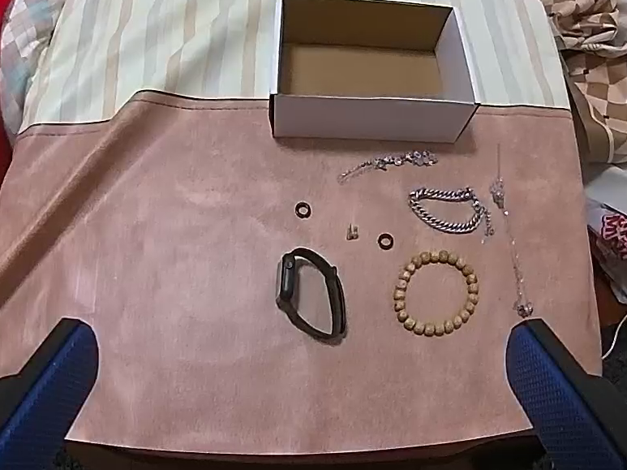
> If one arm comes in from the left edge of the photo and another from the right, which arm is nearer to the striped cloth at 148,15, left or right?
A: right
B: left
B: left
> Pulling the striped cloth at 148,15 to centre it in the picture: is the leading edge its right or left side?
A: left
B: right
B: right
